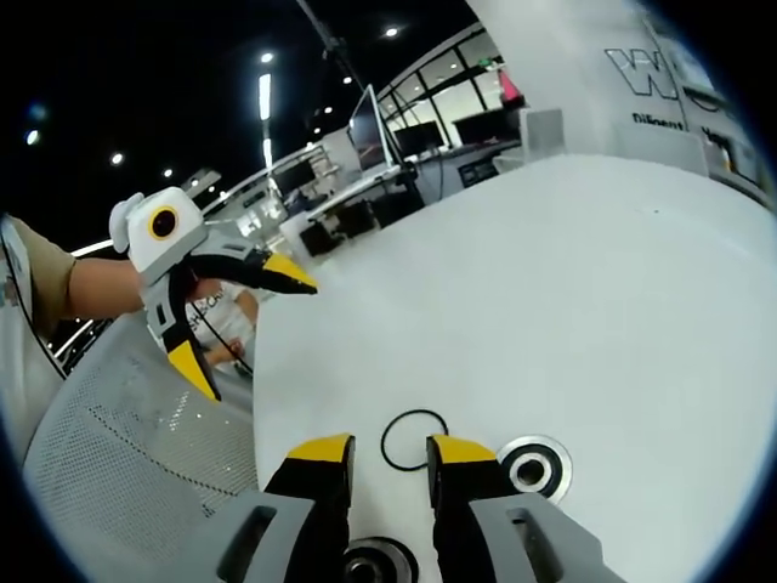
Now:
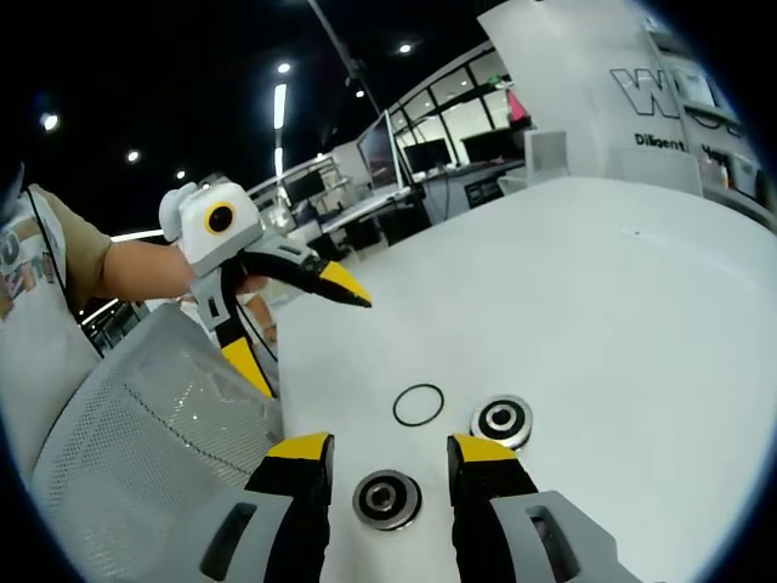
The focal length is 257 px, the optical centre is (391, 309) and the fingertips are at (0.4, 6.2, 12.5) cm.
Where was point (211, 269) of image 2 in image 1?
[160, 275]
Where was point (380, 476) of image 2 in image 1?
[362, 547]
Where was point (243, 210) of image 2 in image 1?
[185, 212]
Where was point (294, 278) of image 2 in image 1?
[240, 275]
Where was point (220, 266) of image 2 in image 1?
[168, 272]
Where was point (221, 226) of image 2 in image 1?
[165, 231]
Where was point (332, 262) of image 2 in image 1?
[278, 252]
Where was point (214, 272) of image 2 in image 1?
[162, 279]
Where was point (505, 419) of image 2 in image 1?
[538, 475]
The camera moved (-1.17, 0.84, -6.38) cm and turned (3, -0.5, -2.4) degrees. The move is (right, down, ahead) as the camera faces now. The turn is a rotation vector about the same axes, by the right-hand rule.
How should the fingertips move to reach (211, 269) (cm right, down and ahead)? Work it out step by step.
Match in image 1: (160, 275)
Lens distortion: too large to triangulate
Estimated depth ≈ 18.5 cm
Right of the camera ≈ -15.8 cm
Down from the camera ≈ -3.6 cm
From the fingertips = (right, down, depth) − fingertips = (-15.8, -3.6, 18.5) − (0.4, 6.2, 12.5) = (-16.2, -9.8, 6.0) cm
If I closed now, would that point be between the fingertips? no
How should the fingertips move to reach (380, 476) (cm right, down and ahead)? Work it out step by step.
Match in image 1: (362, 547)
Lens distortion: too large to triangulate
Estimated depth ≈ 14.0 cm
Right of the camera ≈ -0.7 cm
Down from the camera ≈ 10.7 cm
From the fingertips = (right, down, depth) − fingertips = (-0.7, 10.7, 14.0) − (0.4, 6.2, 12.5) = (-1.1, 4.5, 1.5) cm
If I closed now, would that point be between the fingertips? no
